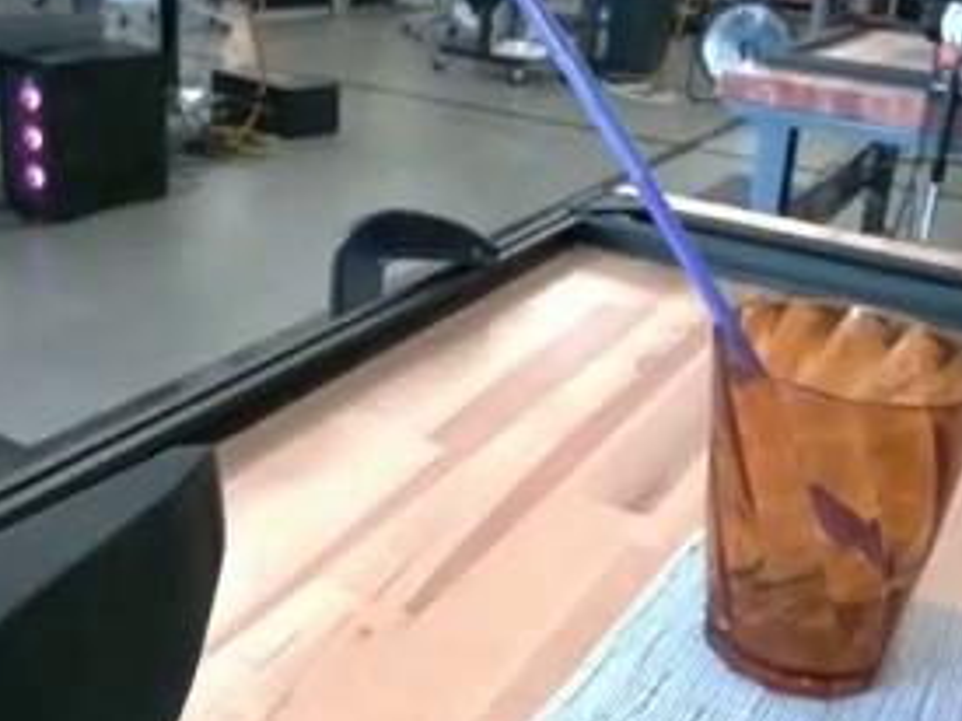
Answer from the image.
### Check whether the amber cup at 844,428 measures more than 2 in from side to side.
yes

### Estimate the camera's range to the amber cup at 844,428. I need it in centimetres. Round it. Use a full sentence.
The amber cup at 844,428 appears at a camera distance of 34 cm.

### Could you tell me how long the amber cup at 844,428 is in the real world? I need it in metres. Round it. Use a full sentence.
The length of the amber cup at 844,428 is about 0.14 m.

